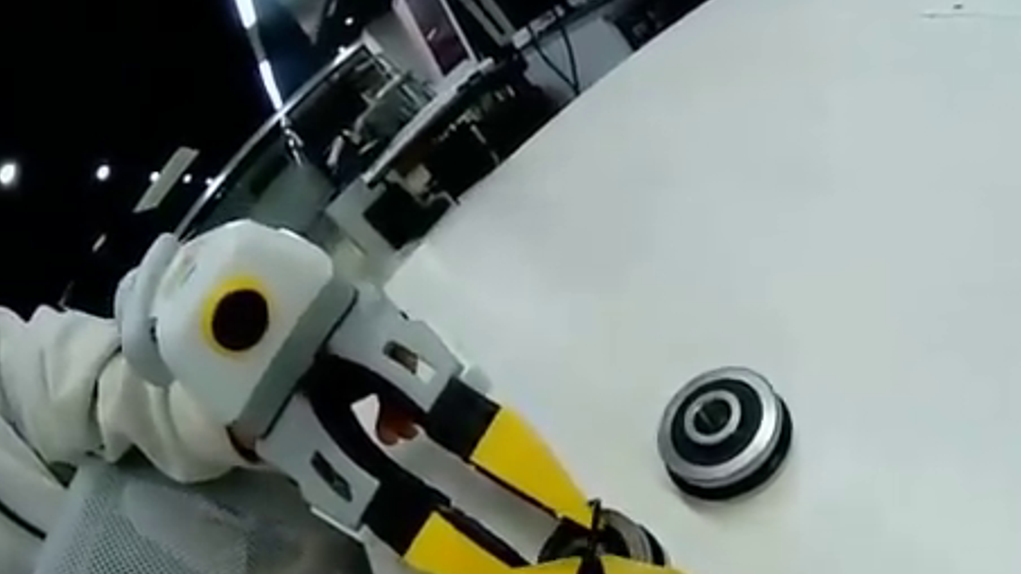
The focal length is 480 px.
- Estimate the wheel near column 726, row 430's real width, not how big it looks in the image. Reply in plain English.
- The true width of the wheel near column 726, row 430 is 4.1 centimeters.
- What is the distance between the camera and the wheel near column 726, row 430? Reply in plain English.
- Along the camera's viewing axis, the wheel near column 726, row 430 is 13.6 centimeters out.
